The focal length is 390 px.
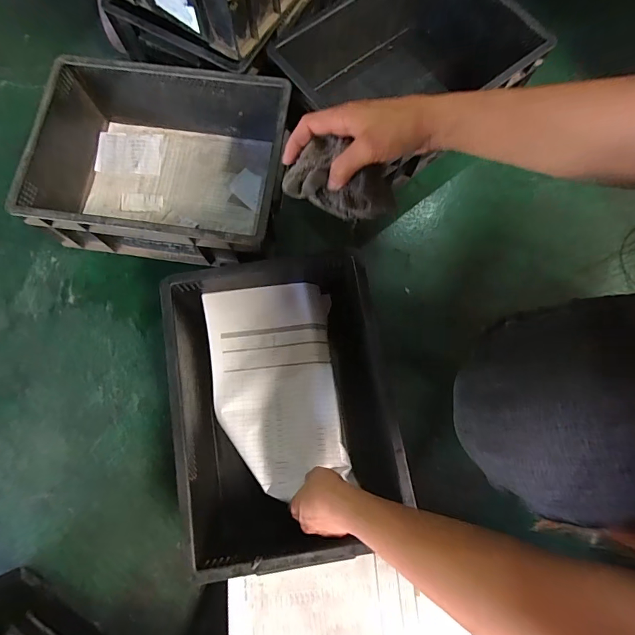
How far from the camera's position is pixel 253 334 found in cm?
53.0

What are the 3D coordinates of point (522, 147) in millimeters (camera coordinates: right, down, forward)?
(166, -137, 319)

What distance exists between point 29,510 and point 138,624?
8.20 inches

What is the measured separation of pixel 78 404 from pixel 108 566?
217 mm

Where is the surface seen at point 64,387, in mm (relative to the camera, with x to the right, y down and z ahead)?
(-363, 102, 548)

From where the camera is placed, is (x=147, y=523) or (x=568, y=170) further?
(x=147, y=523)

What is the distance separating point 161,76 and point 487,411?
59.2cm

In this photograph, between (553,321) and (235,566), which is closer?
(553,321)

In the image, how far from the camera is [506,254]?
606 millimetres

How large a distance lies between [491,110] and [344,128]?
0.386 ft

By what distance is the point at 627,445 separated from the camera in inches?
7.68

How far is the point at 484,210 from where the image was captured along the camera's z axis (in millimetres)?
626

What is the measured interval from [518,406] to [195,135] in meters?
0.629

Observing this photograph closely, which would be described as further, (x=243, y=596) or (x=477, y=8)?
(x=477, y=8)

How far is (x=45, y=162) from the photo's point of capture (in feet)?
1.788

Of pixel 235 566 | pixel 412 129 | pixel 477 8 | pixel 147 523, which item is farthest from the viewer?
pixel 477 8

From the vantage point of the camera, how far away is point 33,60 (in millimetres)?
695

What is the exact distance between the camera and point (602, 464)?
7.70 inches

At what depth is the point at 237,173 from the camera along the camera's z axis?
63.2cm

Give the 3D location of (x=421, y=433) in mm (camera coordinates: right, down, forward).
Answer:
(144, 161, 535)

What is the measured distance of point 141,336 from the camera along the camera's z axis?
22.02 inches

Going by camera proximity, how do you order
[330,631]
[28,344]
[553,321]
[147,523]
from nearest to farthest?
[553,321] → [330,631] → [147,523] → [28,344]

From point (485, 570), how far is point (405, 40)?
28.76 inches
